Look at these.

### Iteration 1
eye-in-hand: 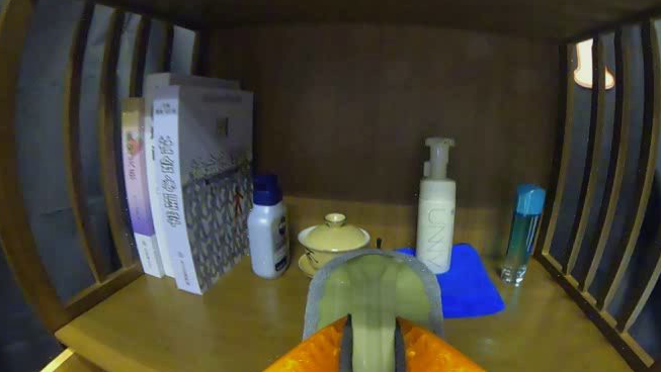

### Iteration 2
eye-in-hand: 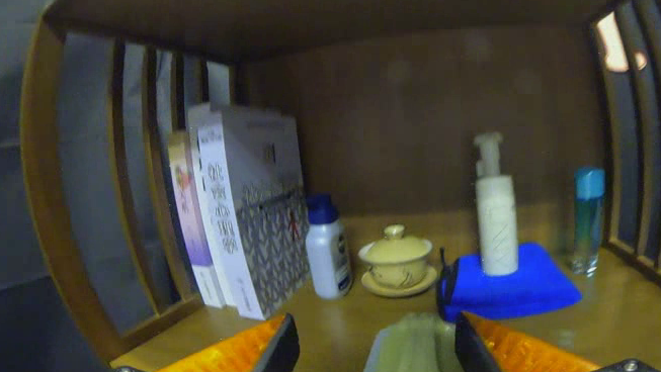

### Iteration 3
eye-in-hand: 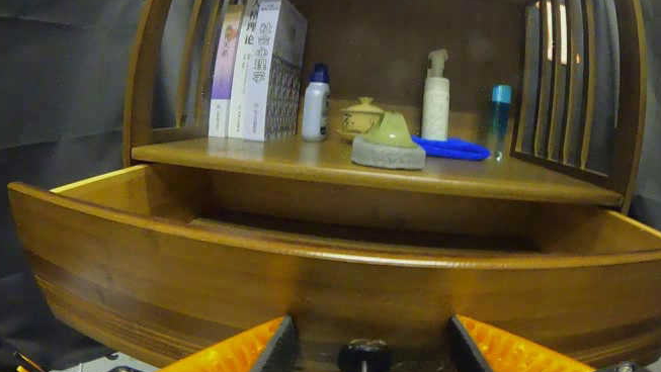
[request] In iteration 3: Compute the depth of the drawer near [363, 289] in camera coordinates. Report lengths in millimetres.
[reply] approx. 136mm
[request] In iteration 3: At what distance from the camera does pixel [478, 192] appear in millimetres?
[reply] approx. 263mm
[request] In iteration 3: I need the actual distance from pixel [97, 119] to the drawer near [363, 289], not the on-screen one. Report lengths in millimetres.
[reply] approx. 920mm
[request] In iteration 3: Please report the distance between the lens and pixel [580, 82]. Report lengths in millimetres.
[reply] approx. 342mm
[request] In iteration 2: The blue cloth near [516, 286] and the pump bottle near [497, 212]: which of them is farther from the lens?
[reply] the pump bottle
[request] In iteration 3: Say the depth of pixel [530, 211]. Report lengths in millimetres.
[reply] approx. 426mm
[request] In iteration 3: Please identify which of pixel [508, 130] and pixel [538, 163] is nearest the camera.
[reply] pixel [538, 163]
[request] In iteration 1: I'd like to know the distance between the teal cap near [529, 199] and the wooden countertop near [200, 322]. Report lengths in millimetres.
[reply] approx. 376mm
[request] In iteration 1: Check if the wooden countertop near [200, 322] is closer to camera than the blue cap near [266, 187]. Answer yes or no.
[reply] yes
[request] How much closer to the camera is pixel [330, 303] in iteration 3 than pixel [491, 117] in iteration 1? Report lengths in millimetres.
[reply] 255mm
